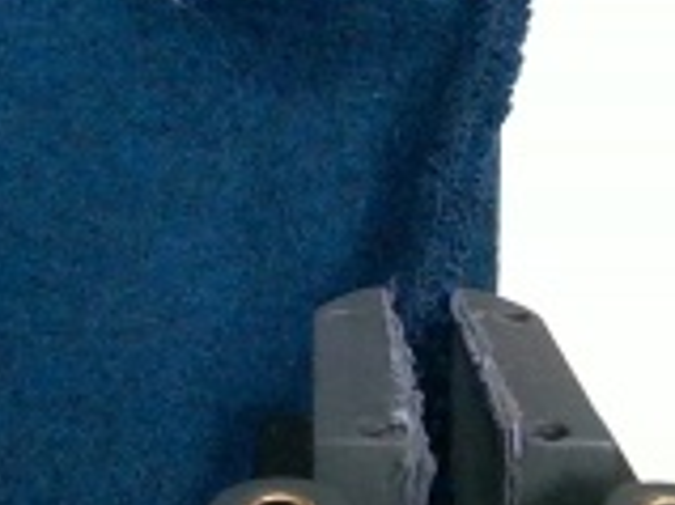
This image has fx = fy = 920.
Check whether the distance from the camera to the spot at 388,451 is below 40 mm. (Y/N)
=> N.
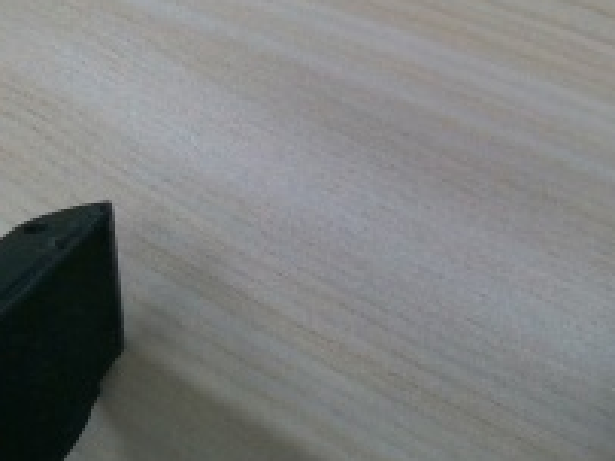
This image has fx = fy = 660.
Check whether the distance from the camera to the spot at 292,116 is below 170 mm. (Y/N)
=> Y.
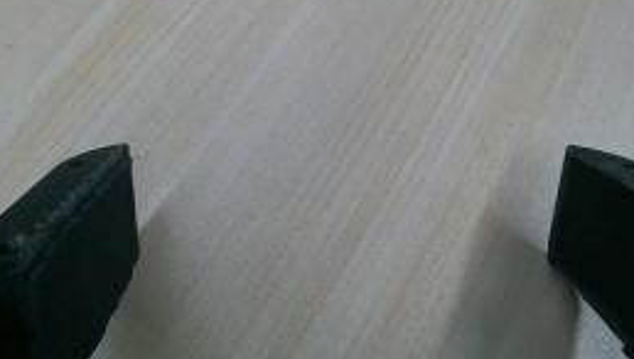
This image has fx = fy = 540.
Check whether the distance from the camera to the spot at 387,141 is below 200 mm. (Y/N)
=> Y.
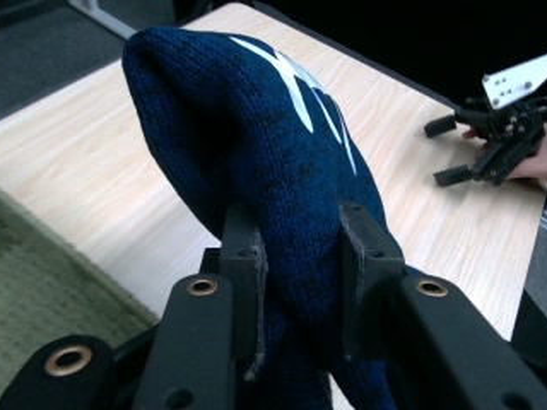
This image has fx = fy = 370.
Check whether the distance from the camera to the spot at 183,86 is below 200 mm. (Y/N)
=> Y.
